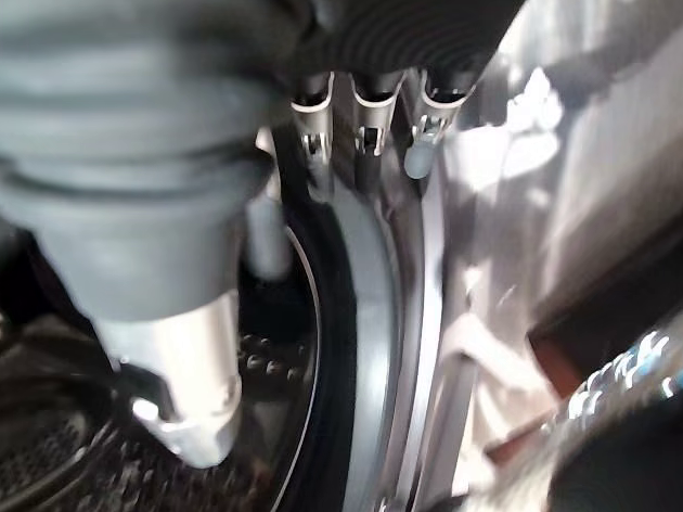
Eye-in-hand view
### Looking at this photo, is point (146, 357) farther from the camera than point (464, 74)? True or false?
false

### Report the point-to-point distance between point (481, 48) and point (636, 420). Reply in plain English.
Point (481, 48) and point (636, 420) are 17.7 centimeters apart.

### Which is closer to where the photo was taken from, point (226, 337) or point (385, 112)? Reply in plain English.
In this photo, of point (226, 337) and point (385, 112), the one closer to the camera is point (226, 337).

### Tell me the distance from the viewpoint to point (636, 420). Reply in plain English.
From where the picture was taken, point (636, 420) is about 14.8 centimeters away.

